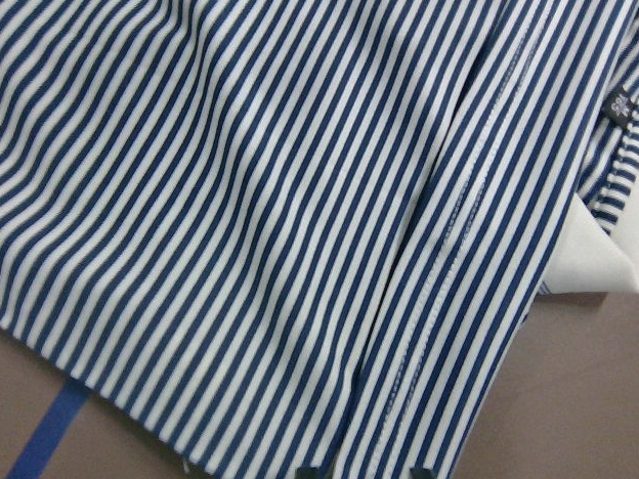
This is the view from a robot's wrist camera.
> How far away from the viewer does the spot at (534, 352) sit? Answer in a sentence.
I'd say 19 cm.
> depth from camera for the spot at (480, 158)
Answer in a sentence.
The depth is 19 cm.
> Estimate the camera's range to the spot at (111, 153). Answer in a sentence.
The camera is 18 cm from the spot at (111, 153).
